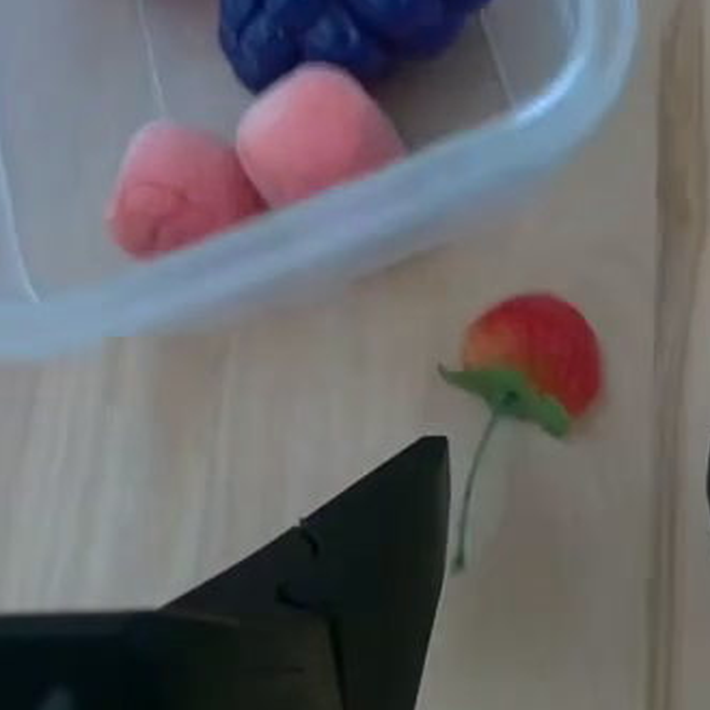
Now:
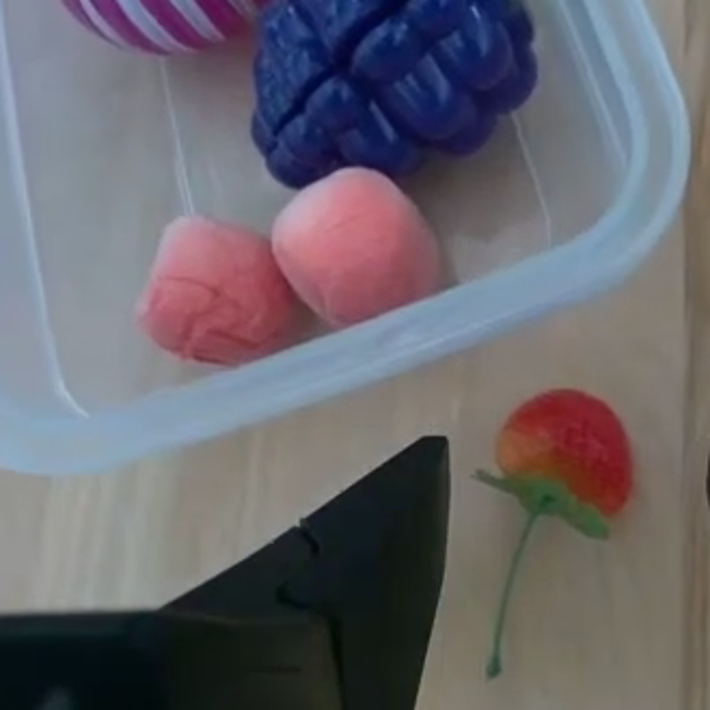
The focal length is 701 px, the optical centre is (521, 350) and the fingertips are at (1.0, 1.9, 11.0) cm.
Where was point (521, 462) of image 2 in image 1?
[485, 361]
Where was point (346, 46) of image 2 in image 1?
out of view
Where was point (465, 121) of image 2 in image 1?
[429, 19]
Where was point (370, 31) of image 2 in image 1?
out of view
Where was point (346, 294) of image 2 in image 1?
[307, 189]
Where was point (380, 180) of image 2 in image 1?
[342, 75]
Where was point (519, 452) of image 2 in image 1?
[483, 351]
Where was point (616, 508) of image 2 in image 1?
[582, 406]
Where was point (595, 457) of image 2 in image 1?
[562, 356]
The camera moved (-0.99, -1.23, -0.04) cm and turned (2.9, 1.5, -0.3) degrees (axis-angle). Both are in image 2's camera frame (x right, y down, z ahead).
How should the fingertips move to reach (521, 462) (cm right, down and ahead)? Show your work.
Same point in image 1: (485, 361)
Lens distortion: small
With the camera's turn undone = (485, 361) rotated by (-2.9, -1.5, 0.3) degrees = (466, 396)
Shift in y = 396 - 462 = -66 px
Pixels from centre = 396 - 350 = 46 px
Depth = (focal length * move down - pixels from centre * move ahead) / shift = (701 * (-1.23) - 46 * (-0.04)) / (-66) = (-862.23 - (-1.84)) / (-66) = -860.39 / (-66) = 13.0 cm
Right of the camera = (x - centre x) * depth / focal length = (521 - 521) * 13.0 / 701 = 0.0 cm
Down from the camera = (y - centre y) * depth / focal length = (462 - 350) * 13.0 / 701 = 2.1 cm
Offset = (right, down, depth) - fingertips = (0.0, 2.1, 13.0) - (1.0, 1.9, 11.0) = (-1.0, 0.2, 2.0) cm
Between the fingers? no
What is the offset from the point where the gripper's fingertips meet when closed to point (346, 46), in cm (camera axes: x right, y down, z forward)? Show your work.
Same point in image 1: out of view, so can't triangulate
Estimated depth ~ 12.4 cm
Right of the camera = (x - centre x) * depth / focal length = (346 - 521) * 12.4 / 701 = -3.1 cm
Down from the camera = (y - centre y) * depth / focal length = (46 - 350) * 12.4 / 701 = -5.4 cm
Offset = (right, down, depth) - fingertips = (-3.1, -5.4, 12.4) - (1.0, 1.9, 11.0) = (-4.1, -7.3, 1.4) cm
Between the fingers? no
